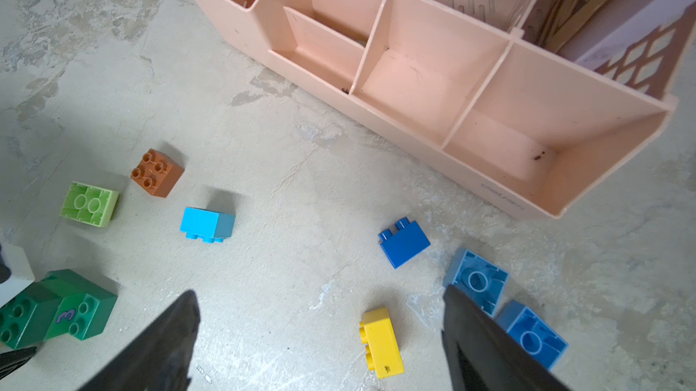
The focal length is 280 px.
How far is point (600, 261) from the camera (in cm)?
21.3
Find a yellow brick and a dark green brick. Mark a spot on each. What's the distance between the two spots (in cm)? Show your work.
Yellow brick: at (382, 341), depth ≈ 19.3 cm
Dark green brick: at (20, 318), depth ≈ 20.6 cm
Gap across the image ≈ 26.5 cm
Depth gap = 20.6 − 19.3 = 1.3 cm
Straight-line distance = √(gap across the image² + depth gap²) = √(26.5² + 1.3²) = 26.5 cm
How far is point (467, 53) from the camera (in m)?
0.192
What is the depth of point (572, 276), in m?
0.213
